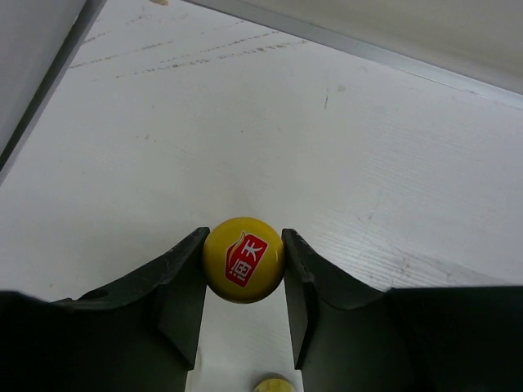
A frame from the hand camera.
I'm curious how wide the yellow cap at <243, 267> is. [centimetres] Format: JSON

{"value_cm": 3.1}

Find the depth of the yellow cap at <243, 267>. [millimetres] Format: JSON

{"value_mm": 120}

